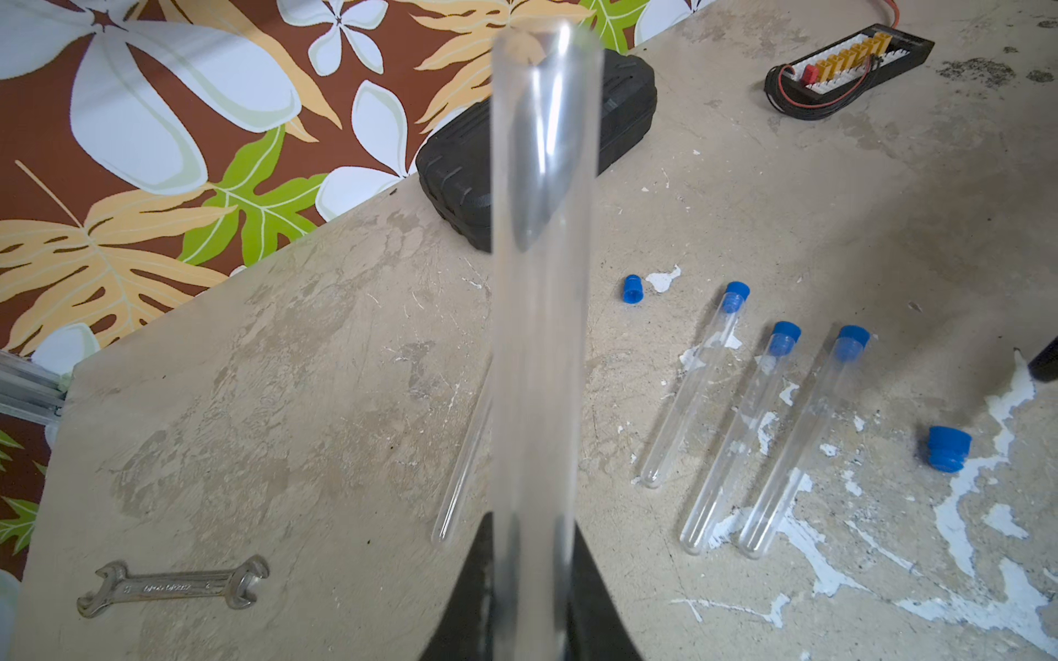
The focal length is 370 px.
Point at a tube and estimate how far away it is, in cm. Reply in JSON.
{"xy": [773, 505], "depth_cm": 21.9}
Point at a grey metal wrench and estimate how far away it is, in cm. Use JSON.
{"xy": [189, 584], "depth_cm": 26.4}
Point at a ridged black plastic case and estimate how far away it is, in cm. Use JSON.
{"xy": [453, 161], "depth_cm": 35.3}
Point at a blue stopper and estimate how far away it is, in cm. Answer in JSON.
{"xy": [949, 442], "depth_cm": 20.7}
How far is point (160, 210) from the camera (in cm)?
39.0
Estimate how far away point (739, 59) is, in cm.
46.3
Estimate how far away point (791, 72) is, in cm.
39.3
